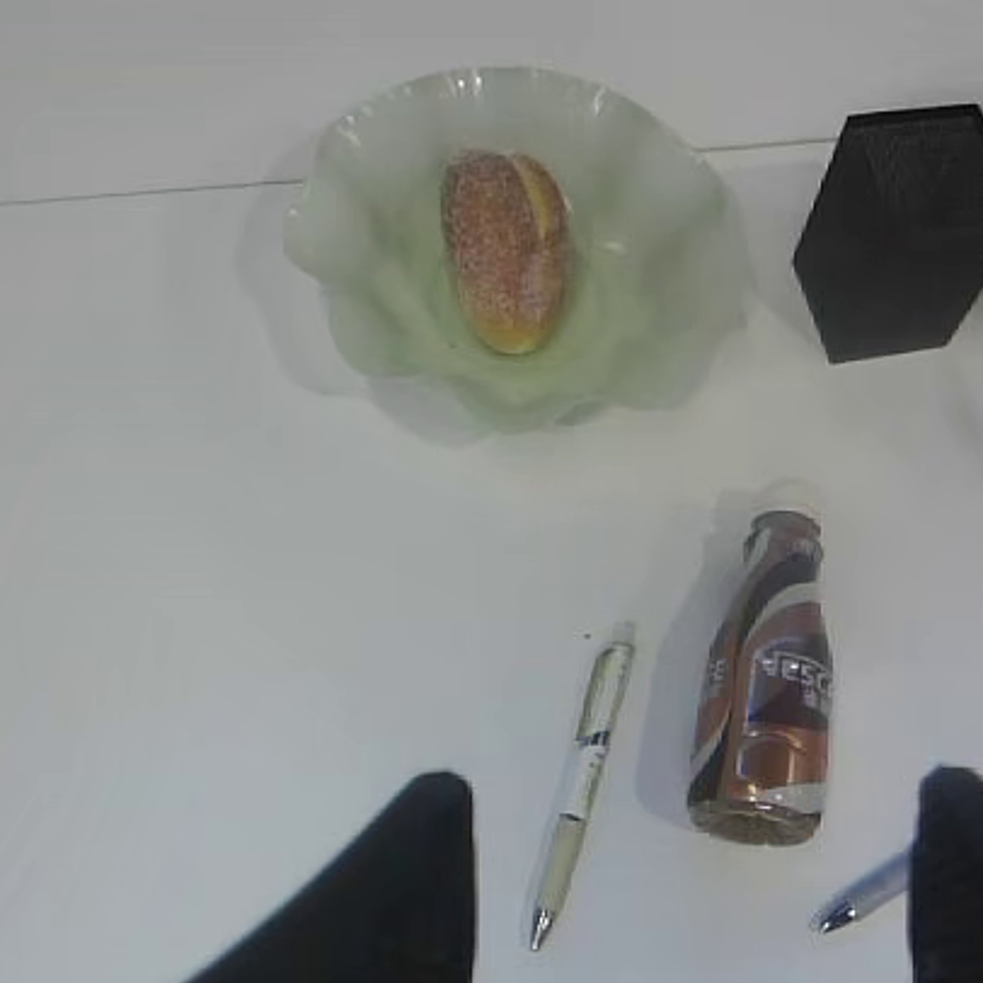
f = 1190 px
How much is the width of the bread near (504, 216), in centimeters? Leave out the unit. 5.8
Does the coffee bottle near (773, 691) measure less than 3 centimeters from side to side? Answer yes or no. No
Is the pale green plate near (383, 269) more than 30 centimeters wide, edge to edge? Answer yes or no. No
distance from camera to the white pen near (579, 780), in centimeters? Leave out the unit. 51.4
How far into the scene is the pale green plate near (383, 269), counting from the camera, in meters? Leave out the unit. 0.607
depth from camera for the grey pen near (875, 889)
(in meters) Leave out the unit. 0.517
